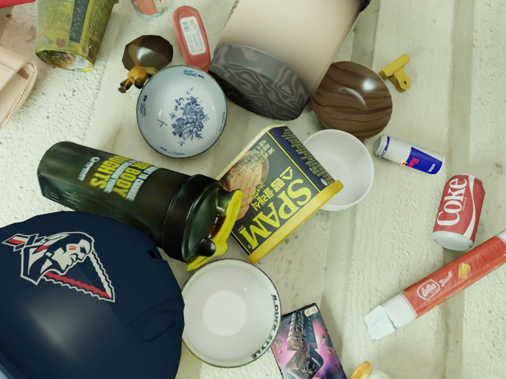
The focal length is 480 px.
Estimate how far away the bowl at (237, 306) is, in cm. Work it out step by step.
Endpoints: (230, 258), (230, 368)
Actual span ≈ 12.6 cm
Span in the image = 368 − 258 = 110 px
Distance from the camera = focal length × actual span / span in the image = 480 × 12.6 / 110 = 55.0 cm
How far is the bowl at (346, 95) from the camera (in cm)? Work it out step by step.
Endpoints: (320, 82), (388, 122)
Actual span ≈ 11.1 cm
Span in the image = √((388 − 320)² + (122 − 82)²) = 79 px
Distance from the camera = focal length × actual span / span in the image = 480 × 11.1 / 79 = 67.4 cm
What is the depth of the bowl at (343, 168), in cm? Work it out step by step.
Endpoints: (326, 129), (348, 208)
Actual span ≈ 10.8 cm
Span in the image = √((348 − 326)² + (208 − 129)²) = 82 px
Distance from the camera = focal length × actual span / span in the image = 480 × 10.8 / 82 = 63.2 cm
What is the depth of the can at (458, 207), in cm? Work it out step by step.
Endpoints: (467, 174), (450, 249)
Actual span ≈ 10.6 cm
Span in the image = √((467 − 450)² + (249 − 174)²) = 77 px
Distance from the camera = focal length × actual span / span in the image = 480 × 10.6 / 77 = 66.1 cm
